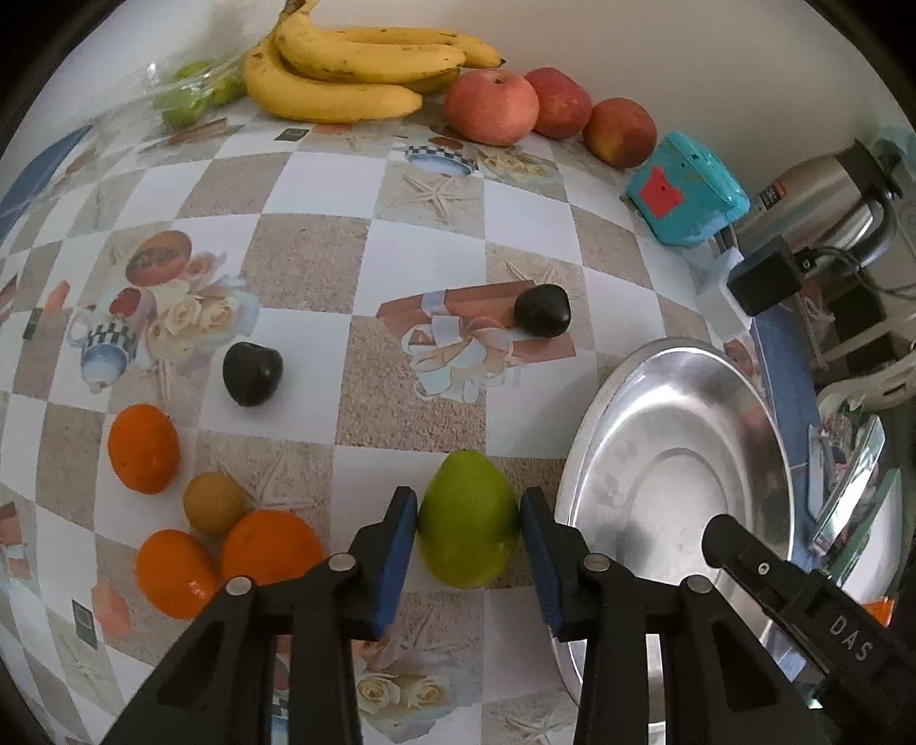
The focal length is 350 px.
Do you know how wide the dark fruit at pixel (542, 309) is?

2.8cm

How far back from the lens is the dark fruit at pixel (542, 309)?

16.5cm

